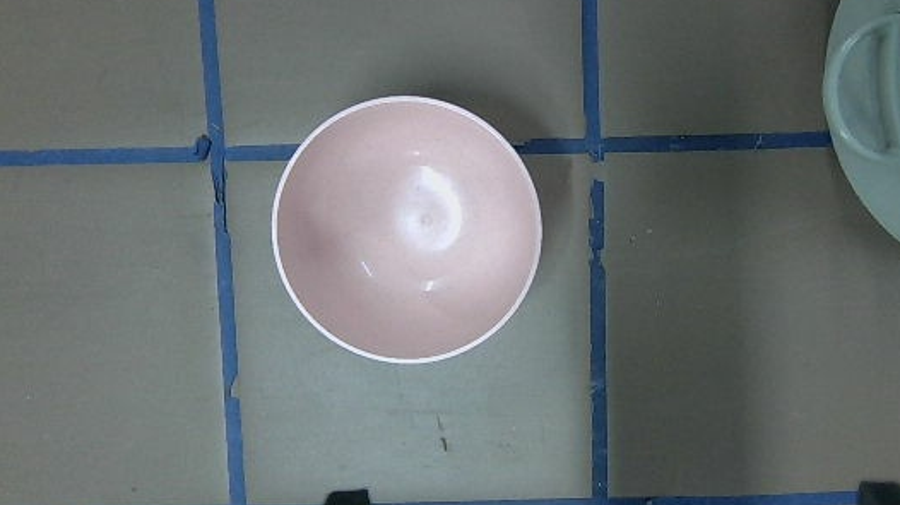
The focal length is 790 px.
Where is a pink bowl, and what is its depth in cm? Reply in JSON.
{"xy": [408, 221], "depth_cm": 49.8}
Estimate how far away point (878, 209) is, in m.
0.45
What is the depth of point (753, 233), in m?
0.51
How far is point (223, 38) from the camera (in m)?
0.49
